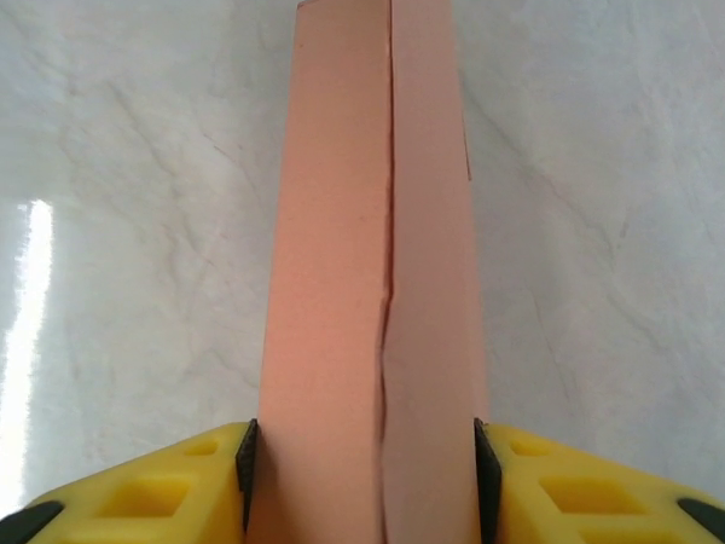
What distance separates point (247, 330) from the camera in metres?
0.220

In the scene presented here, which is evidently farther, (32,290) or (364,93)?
(32,290)

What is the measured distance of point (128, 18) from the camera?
0.851 feet

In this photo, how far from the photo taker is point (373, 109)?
0.336 ft

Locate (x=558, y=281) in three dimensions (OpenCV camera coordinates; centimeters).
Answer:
(10.6, 0.5, 25.7)

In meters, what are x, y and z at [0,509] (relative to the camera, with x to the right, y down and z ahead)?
(-0.142, 0.093, 0.183)

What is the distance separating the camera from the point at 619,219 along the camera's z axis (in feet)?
0.906

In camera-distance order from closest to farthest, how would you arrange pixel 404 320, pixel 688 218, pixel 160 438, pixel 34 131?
pixel 404 320 → pixel 160 438 → pixel 34 131 → pixel 688 218

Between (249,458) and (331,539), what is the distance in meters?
0.021

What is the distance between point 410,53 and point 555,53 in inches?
9.58

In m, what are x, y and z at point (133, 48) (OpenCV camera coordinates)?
(-0.124, -0.121, 0.254)

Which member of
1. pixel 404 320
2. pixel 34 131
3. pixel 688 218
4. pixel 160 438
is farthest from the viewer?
pixel 688 218

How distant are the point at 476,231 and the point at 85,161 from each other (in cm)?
20.2

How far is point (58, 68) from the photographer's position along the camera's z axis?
0.243 meters

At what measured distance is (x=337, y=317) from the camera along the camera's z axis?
8.8 cm

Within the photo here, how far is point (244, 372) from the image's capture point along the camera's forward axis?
0.214 metres

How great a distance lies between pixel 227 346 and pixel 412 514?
160 mm

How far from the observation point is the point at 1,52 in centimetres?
24.0

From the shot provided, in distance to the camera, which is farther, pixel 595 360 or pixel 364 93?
pixel 595 360

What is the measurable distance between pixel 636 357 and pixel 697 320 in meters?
0.048

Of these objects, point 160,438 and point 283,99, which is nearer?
point 160,438

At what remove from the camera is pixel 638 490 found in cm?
6.6

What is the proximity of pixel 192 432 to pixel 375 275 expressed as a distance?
0.154 m
